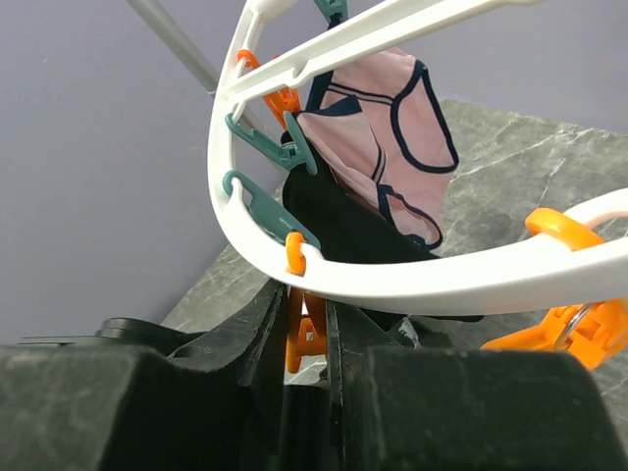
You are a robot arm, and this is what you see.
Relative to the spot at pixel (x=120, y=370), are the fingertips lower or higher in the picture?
higher
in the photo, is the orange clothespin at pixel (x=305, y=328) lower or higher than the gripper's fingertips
lower
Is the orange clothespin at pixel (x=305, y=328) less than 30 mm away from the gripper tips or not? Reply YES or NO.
YES
